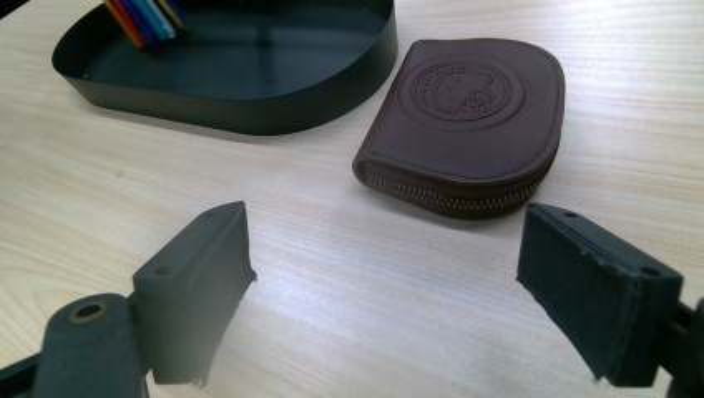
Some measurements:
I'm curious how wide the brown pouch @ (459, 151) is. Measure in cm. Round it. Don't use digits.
eight centimetres
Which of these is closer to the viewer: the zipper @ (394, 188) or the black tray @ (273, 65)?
the zipper
